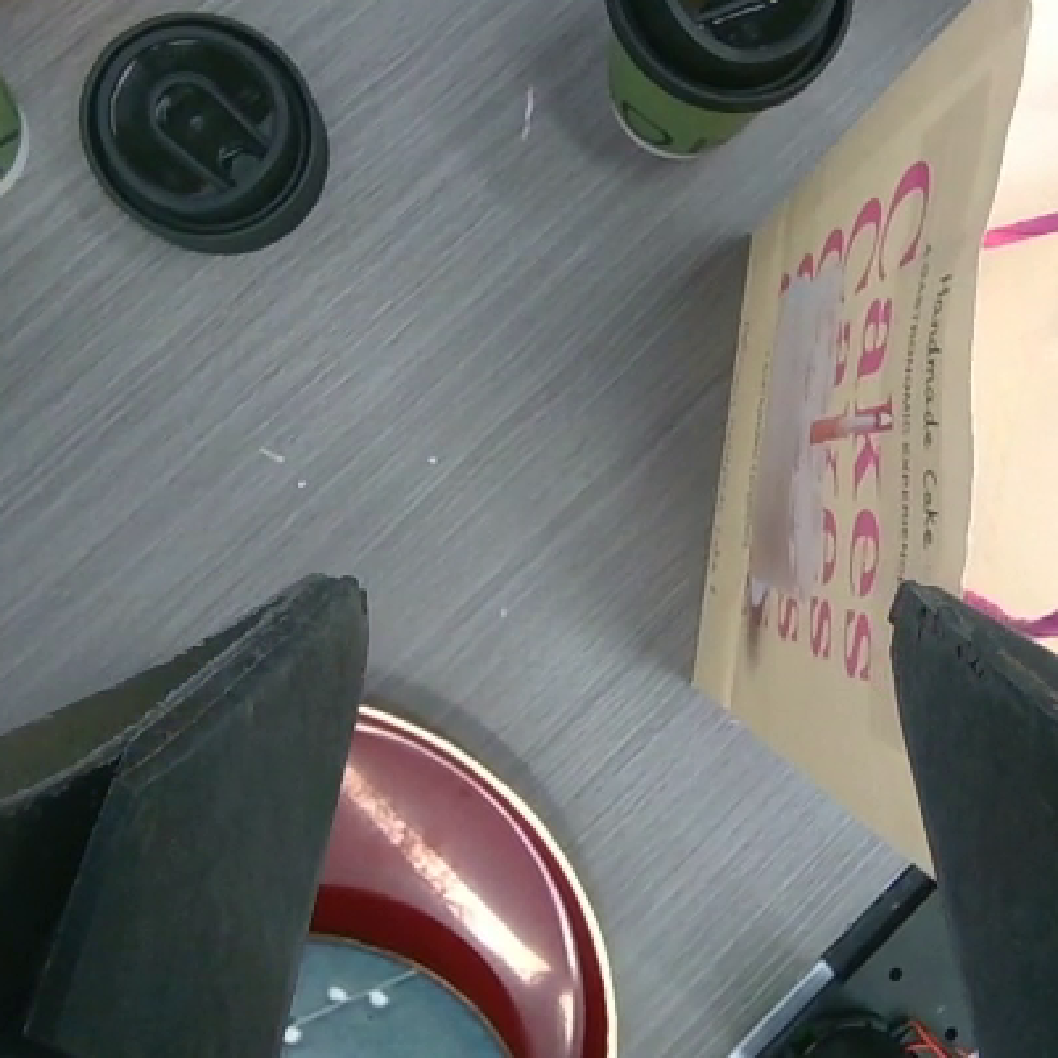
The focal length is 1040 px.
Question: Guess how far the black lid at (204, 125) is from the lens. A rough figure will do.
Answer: 40 cm

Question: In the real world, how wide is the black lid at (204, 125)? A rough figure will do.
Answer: 9 cm

